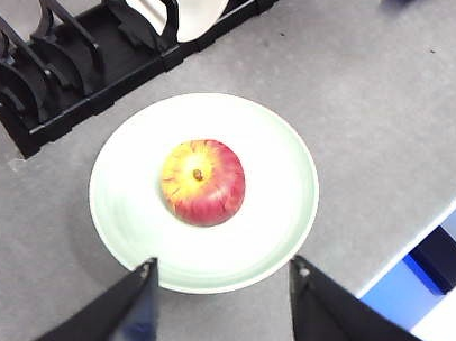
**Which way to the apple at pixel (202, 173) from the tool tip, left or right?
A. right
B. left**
B

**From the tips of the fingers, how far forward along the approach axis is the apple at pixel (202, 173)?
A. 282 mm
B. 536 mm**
A

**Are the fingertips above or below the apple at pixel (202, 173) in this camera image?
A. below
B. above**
A

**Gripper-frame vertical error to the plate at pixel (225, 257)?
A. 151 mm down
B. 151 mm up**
A

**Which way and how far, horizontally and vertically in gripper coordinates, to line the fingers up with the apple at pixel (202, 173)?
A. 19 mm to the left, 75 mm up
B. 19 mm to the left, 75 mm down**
B

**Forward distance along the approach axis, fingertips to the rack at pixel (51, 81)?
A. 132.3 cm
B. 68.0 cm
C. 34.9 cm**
C

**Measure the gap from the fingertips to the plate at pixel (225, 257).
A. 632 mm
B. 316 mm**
B

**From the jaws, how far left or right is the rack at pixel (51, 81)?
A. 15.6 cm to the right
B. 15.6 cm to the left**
B

